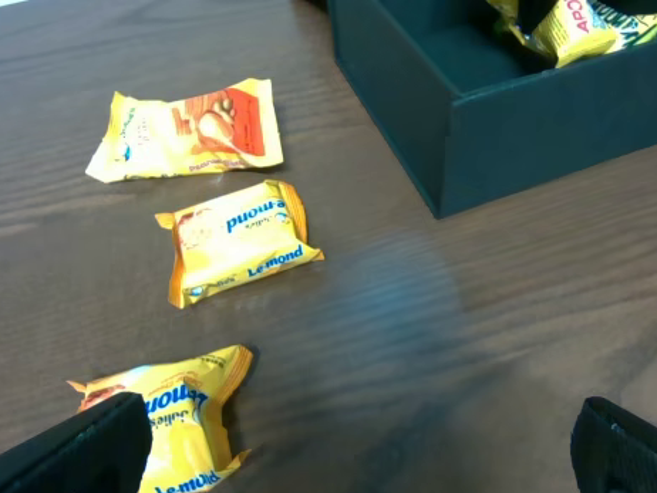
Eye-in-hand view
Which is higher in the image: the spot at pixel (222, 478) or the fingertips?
The fingertips.
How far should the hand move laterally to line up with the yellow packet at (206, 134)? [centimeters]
9.1 to the left
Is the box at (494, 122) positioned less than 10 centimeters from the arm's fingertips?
Nope.
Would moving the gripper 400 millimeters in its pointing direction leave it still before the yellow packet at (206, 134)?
Nope.
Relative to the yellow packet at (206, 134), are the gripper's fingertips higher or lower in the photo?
Lower.
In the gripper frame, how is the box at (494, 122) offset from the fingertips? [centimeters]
6.4 to the right, 3.4 up and 15.0 forward
